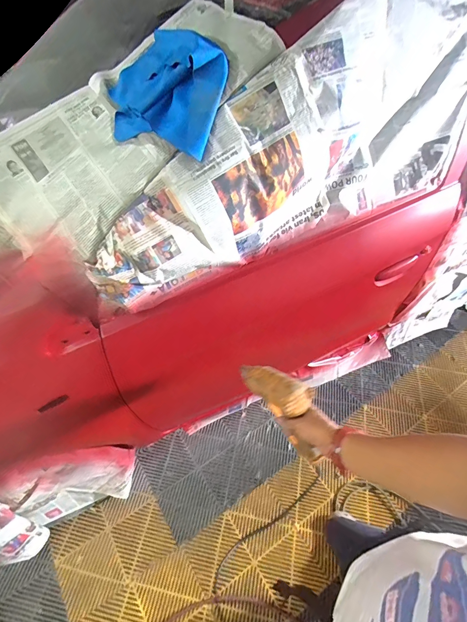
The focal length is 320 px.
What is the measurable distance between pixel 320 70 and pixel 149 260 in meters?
0.473

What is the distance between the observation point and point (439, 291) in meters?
1.309

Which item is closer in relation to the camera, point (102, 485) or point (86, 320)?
point (86, 320)

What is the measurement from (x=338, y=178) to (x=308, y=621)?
54.53 inches

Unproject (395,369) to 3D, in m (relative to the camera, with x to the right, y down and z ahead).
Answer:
(0.822, 0.298, 1.652)

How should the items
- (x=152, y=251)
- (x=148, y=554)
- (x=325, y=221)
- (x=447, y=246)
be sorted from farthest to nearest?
(x=148, y=554) > (x=447, y=246) > (x=325, y=221) > (x=152, y=251)

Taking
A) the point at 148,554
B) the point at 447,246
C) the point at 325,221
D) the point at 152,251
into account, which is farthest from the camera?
the point at 148,554

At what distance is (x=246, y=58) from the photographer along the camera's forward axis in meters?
0.588

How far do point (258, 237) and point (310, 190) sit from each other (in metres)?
0.160

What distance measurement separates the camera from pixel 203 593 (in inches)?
44.63

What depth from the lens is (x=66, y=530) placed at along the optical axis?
124.1 centimetres

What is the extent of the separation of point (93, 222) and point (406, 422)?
1543 millimetres

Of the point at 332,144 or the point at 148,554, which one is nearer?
the point at 332,144

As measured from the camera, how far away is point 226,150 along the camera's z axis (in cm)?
59.9

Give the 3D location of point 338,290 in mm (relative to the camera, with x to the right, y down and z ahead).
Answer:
(390, -74, 1206)

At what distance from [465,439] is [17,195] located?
2.899 feet

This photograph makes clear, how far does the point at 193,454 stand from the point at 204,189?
3.937 ft

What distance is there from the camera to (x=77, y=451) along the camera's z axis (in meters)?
0.964

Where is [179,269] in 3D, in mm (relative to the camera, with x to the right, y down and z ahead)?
(-109, -83, 655)

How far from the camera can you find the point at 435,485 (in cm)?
42.6

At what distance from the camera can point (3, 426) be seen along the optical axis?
77.3 centimetres

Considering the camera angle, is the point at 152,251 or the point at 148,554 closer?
the point at 152,251

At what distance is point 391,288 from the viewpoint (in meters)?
1.216
